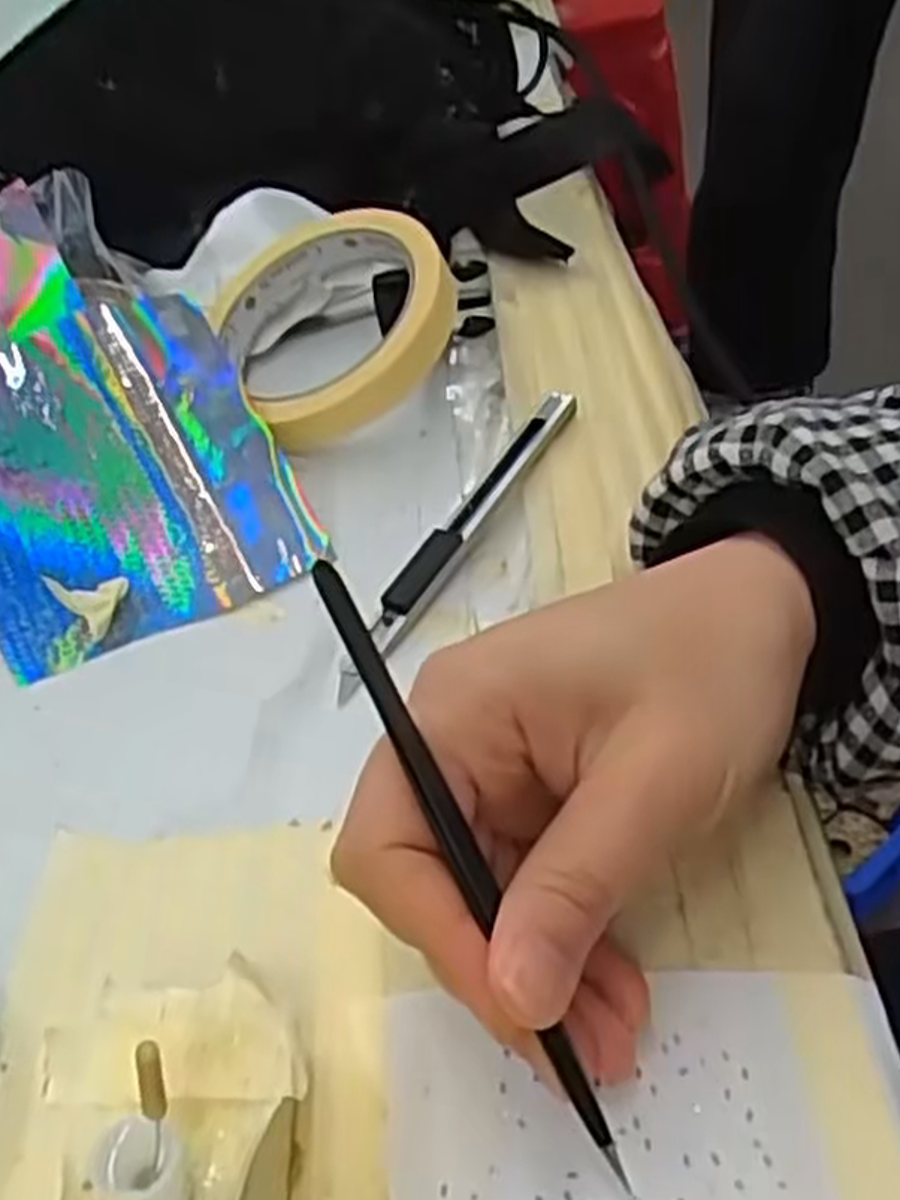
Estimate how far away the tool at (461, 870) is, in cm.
22.2
